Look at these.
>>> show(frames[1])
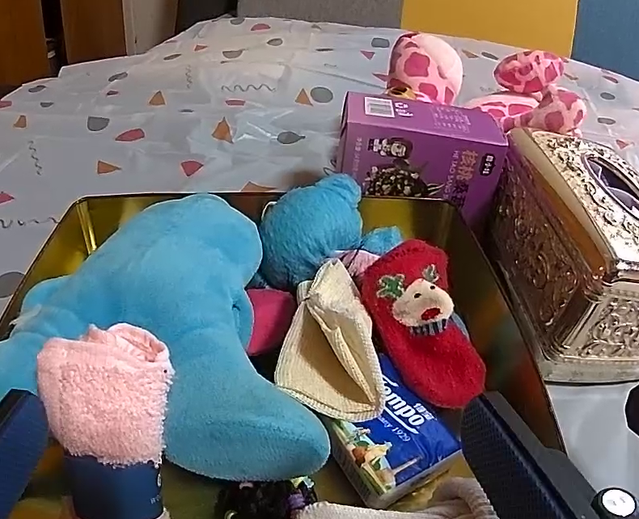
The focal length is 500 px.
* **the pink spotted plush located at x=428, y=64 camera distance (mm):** 421
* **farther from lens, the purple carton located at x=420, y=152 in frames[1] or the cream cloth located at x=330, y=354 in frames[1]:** purple carton
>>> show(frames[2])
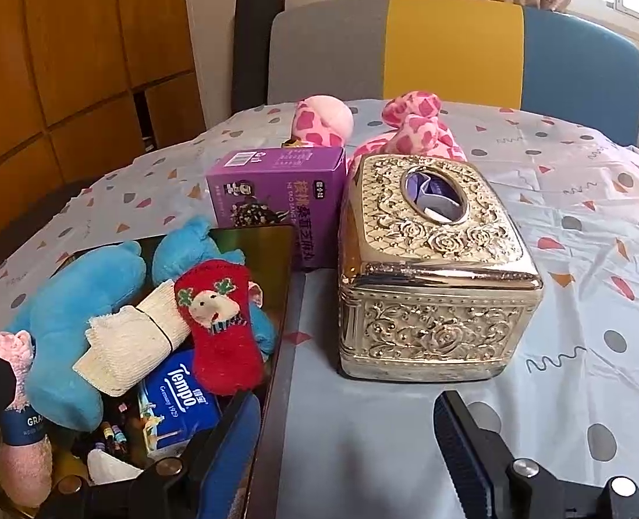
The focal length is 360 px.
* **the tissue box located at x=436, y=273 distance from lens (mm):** 180
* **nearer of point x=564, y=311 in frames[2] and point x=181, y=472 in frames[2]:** point x=181, y=472 in frames[2]
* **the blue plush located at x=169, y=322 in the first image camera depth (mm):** 205
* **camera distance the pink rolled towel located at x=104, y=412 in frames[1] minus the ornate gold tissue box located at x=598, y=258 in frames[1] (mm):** -89
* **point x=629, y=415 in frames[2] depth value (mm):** 179
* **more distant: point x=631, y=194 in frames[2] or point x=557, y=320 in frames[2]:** point x=631, y=194 in frames[2]
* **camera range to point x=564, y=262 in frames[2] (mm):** 331
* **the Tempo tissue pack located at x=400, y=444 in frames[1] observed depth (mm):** 225
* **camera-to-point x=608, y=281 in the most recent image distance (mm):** 302
